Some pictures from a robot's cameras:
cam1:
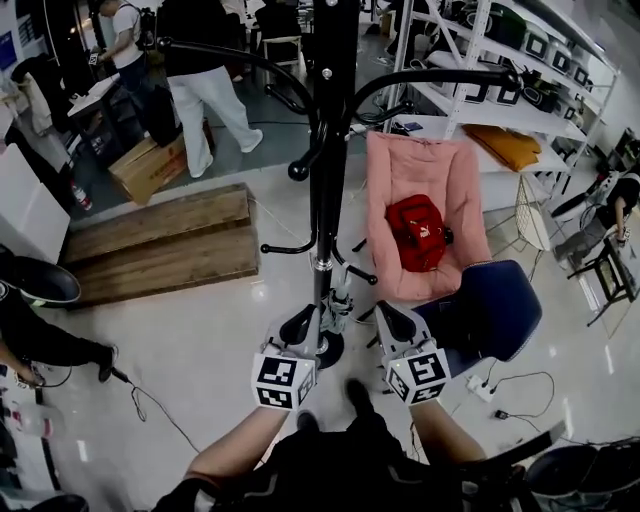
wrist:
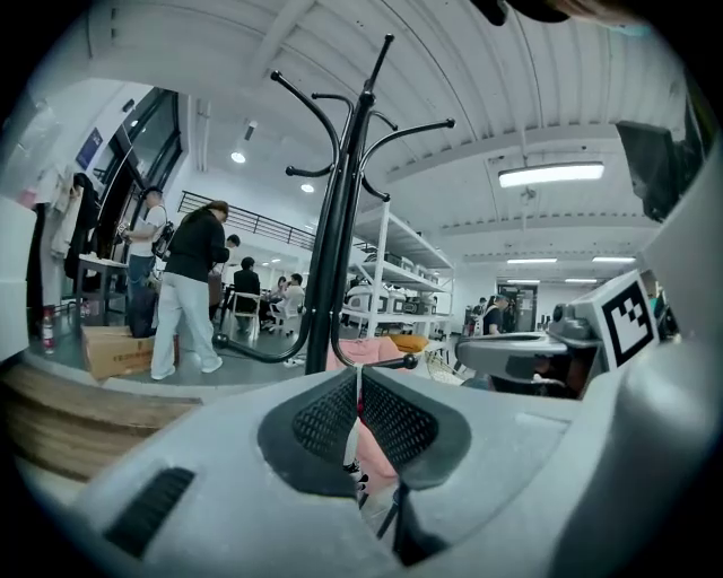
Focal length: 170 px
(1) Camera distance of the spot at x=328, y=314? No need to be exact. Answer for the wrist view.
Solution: That's 24 cm.
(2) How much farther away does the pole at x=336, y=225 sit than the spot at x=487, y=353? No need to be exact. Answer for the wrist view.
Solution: Around 13 cm, I think.
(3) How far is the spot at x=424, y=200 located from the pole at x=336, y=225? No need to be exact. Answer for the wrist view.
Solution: The distance is about 294 cm.
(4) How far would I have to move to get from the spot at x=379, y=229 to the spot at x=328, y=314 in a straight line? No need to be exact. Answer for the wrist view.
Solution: They're about 157 cm apart.
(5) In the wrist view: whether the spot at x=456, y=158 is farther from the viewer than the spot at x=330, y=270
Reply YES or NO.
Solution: YES.
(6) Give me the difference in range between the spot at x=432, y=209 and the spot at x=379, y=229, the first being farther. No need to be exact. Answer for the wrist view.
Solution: by 117 cm
